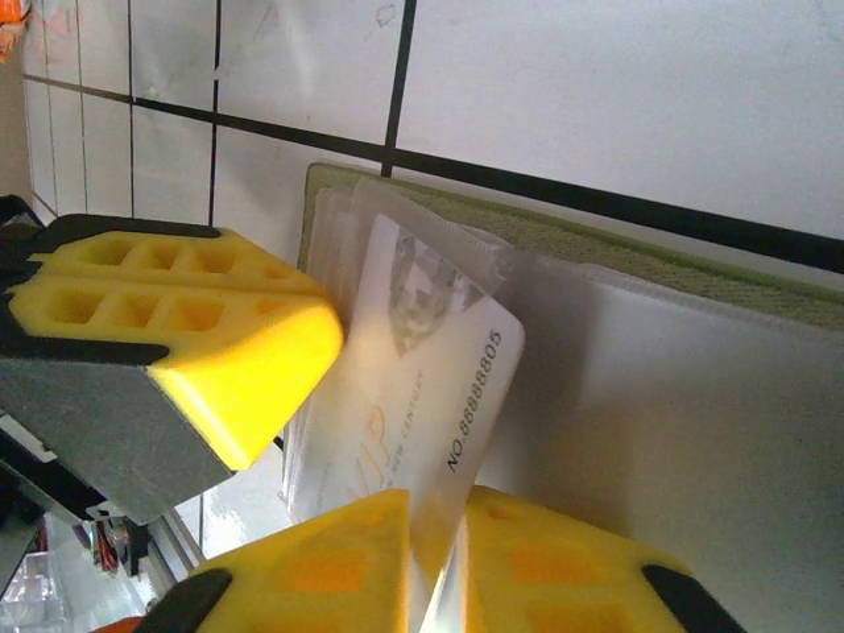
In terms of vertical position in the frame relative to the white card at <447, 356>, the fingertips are further down.
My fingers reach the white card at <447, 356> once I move 0.2cm to the right, 2.6cm up and 1.2cm forward.
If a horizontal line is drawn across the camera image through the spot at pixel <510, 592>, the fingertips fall above it.
